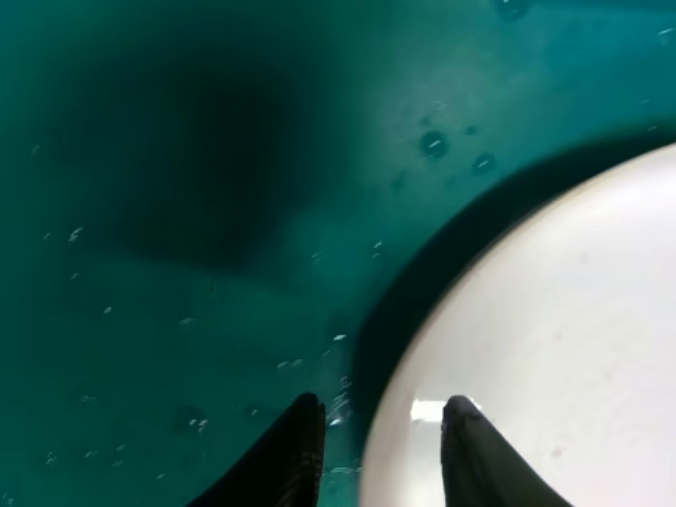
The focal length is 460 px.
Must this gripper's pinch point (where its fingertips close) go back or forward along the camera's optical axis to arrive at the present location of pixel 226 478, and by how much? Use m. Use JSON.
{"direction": "back", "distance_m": 0.032}

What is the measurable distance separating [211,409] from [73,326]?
41 mm

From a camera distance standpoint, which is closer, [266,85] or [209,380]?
[266,85]

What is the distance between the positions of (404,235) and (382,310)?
2.1cm

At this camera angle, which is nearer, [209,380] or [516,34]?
[516,34]

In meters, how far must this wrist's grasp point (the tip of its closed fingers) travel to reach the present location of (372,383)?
0.04

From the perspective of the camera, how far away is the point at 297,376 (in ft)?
0.42

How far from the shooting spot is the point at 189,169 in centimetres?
11.1

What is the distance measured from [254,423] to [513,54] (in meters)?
0.12

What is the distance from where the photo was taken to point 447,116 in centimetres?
10.8

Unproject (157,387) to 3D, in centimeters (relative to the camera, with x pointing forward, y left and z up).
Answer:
(12.9, 4.9, -3.6)

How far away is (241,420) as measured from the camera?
0.436 ft

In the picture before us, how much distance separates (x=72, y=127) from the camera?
108mm

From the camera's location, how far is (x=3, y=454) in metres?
0.13

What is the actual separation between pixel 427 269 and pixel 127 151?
0.253 feet

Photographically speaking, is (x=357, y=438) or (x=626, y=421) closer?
(x=626, y=421)

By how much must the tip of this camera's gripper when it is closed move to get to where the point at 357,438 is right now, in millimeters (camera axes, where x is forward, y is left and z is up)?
(41, 3, -21)

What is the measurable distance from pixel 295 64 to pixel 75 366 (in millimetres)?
96

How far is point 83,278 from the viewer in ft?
0.39

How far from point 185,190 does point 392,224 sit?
2.00 inches

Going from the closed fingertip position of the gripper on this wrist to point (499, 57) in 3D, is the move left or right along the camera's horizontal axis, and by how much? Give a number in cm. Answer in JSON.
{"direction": "right", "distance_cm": 2.9}

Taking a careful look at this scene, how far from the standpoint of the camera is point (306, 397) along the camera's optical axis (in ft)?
0.30

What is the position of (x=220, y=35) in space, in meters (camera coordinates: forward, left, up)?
(0.102, 0.025, 0.047)

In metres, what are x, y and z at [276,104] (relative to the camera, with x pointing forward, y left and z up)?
(0.107, 0.014, 0.034)

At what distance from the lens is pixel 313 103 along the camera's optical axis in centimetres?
10.7
